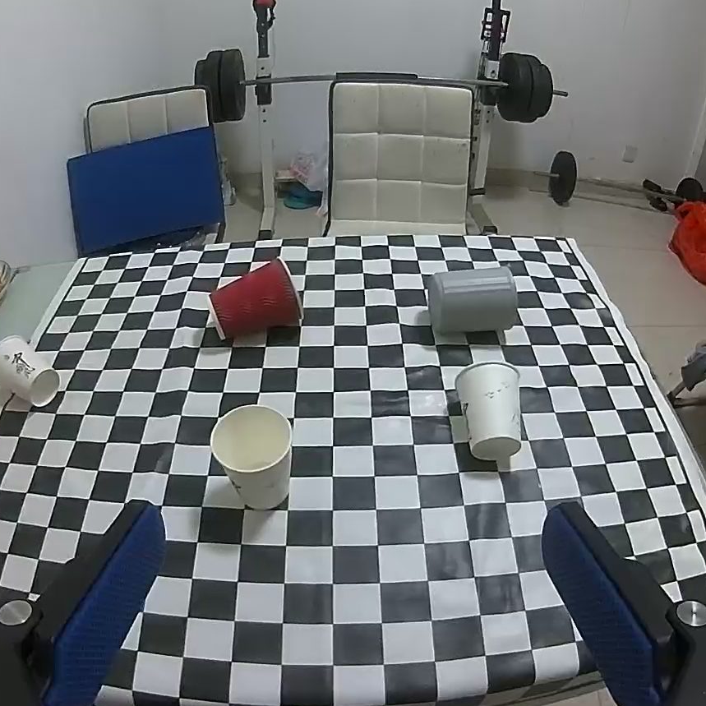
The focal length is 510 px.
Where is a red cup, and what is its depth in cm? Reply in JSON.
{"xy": [257, 299], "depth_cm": 61.9}
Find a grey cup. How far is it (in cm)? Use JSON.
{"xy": [473, 299], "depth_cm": 61.4}
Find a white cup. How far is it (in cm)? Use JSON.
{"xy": [489, 410], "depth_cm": 50.2}
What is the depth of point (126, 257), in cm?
80.4
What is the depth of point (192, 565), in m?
0.44
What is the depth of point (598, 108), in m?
2.28
